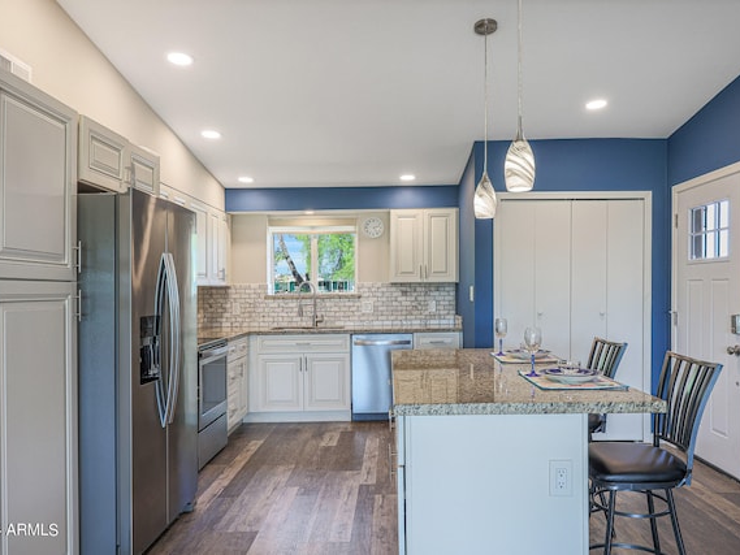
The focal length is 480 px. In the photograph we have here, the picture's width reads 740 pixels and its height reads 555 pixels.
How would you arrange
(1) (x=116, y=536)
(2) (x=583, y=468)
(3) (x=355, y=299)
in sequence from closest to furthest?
(2) (x=583, y=468), (1) (x=116, y=536), (3) (x=355, y=299)

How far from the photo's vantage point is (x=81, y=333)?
2.22m

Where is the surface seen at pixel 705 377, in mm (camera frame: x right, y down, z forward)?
(1355, 404, 1919)

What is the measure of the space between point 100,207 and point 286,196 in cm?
302

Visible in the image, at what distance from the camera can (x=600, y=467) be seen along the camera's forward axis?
188 cm

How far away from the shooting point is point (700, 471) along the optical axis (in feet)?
11.2

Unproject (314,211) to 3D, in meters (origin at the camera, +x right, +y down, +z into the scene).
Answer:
(-0.59, -0.71, 5.15)

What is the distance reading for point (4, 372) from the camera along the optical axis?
173 cm

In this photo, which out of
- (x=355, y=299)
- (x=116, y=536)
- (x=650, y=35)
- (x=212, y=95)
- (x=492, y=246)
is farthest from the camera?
(x=355, y=299)

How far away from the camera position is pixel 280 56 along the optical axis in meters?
2.92

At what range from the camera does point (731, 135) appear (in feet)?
10.6

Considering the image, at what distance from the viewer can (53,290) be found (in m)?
2.03

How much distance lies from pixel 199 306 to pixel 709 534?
4.59 meters

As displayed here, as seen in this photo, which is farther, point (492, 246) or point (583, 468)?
point (492, 246)

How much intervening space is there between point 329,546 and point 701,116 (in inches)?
151

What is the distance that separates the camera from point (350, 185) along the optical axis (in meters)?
5.12

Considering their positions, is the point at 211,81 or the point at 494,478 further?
the point at 211,81

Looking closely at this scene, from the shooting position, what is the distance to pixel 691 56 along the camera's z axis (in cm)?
296

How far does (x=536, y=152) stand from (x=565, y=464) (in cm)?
284

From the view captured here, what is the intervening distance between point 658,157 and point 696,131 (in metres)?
0.40

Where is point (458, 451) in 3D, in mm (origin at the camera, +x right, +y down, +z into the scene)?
(333, 654, 1807)

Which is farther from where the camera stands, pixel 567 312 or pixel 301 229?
pixel 301 229

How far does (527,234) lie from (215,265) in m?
2.90
